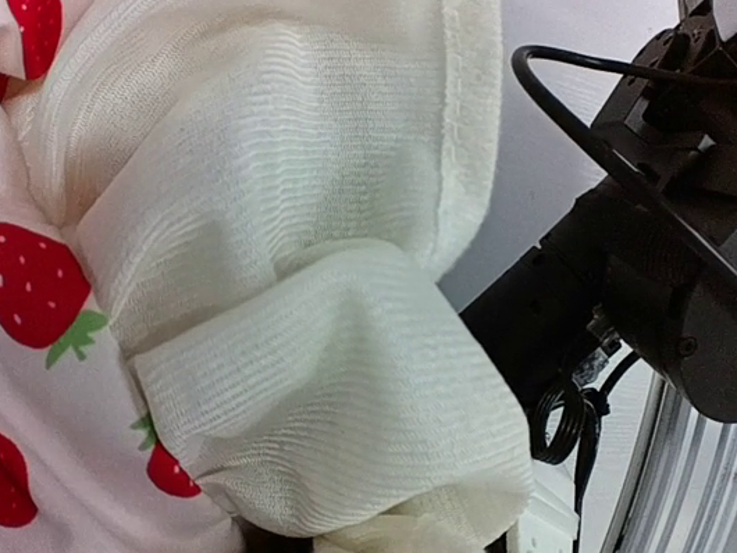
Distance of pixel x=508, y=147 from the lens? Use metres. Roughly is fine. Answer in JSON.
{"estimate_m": 0.25}
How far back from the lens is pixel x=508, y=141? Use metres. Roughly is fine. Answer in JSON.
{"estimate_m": 0.25}
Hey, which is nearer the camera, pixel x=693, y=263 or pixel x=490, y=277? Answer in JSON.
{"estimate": "pixel x=693, y=263"}
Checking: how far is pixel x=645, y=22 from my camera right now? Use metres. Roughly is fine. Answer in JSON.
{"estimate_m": 0.27}
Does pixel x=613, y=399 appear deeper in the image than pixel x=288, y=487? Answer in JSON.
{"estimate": true}
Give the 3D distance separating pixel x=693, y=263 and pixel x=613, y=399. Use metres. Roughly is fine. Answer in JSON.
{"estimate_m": 0.20}
